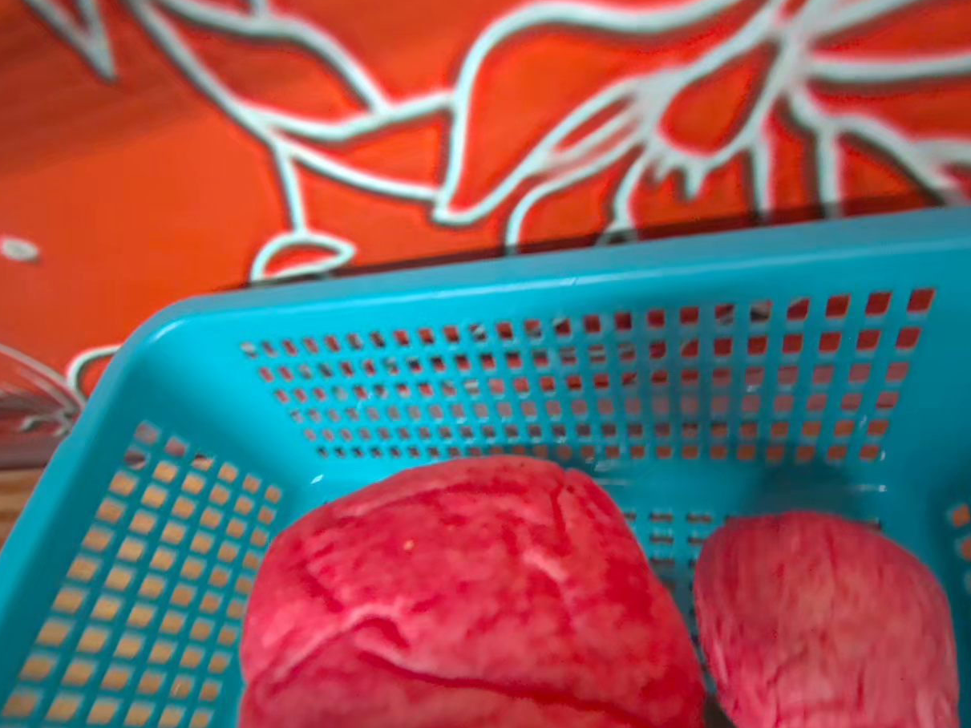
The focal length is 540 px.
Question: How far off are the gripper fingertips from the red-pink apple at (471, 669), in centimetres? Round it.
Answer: 4 cm

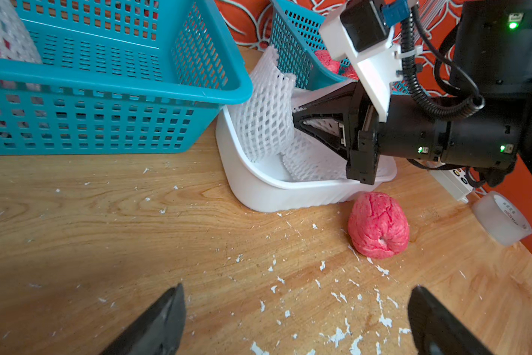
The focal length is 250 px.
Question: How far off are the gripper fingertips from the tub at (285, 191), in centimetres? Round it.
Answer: 15 cm

